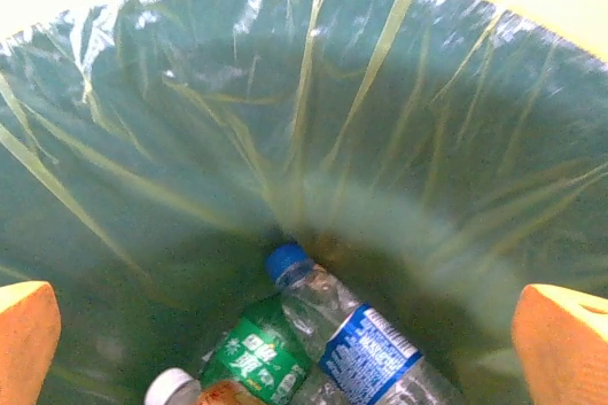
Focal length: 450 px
> Sideways and up-down adjustment to point the claw at the liner (millimeters)? Use a full sentence.
To line the gripper up with the liner, it should move 34 millimeters right and 10 millimeters up.
> Say whether the green bottle is left of the gripper.
yes
> How much does the wrist need to advance for the fingertips to be even with the liner (millimeters)? Use a full sentence.
The along-axis distance from the fingertips to the liner works out to 92 millimeters.
> Camera frame question: should the TCP go up or down to point at the green bottle? Use a full sentence.
In image space, the end effector points at the green bottle after moving down.
> What forward distance along the tool axis separates the fingertips from the green bottle (millimeters)? Use a full sentence.
Only counting the approach direction, the green bottle is forward of the fingertip plane by 133 millimeters.
